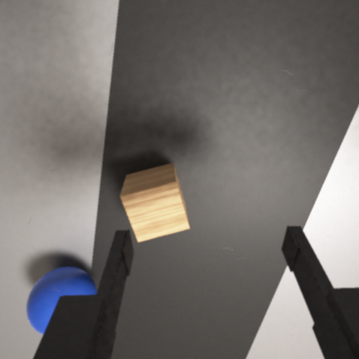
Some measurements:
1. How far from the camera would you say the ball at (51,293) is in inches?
approximately 8.5in
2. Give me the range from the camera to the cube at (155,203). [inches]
approximately 7.6in
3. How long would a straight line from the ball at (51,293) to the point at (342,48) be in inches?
approximately 11.9in
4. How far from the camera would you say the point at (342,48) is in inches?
approximately 7.8in
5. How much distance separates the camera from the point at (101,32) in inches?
approximately 7.3in
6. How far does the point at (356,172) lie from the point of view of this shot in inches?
approximately 9.5in
